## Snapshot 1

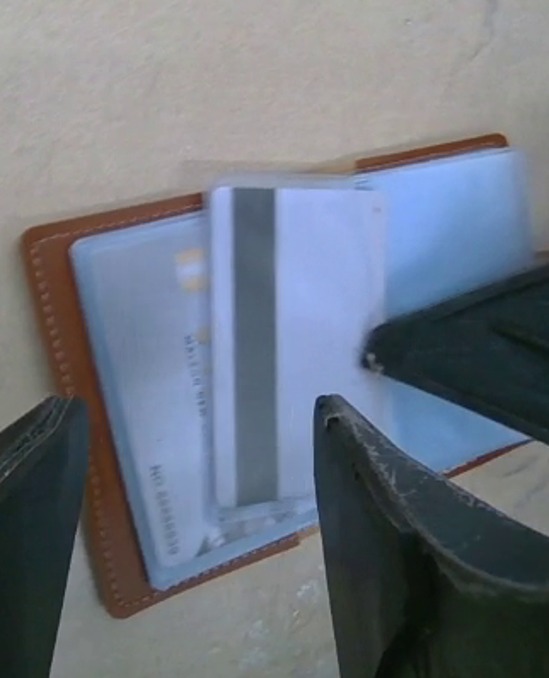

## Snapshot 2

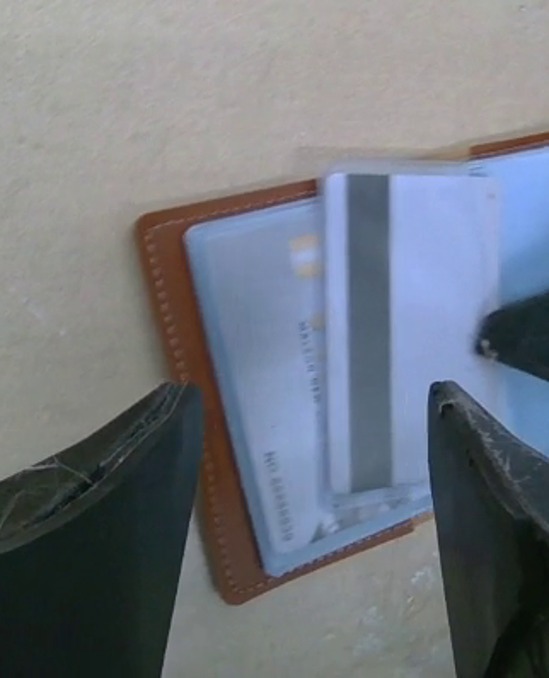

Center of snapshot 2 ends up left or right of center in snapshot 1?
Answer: left
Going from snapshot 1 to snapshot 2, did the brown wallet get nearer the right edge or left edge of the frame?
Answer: right edge
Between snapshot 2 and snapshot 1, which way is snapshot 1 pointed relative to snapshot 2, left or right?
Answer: right
